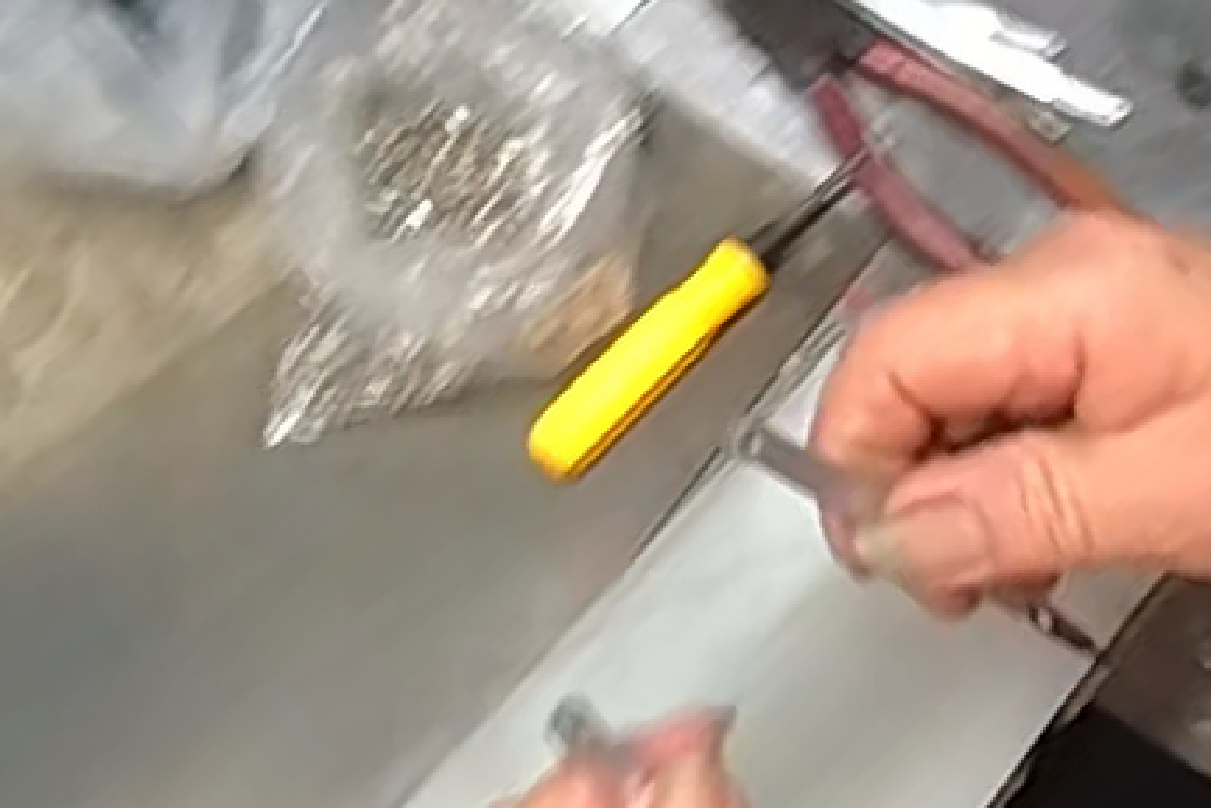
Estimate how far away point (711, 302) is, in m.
0.400
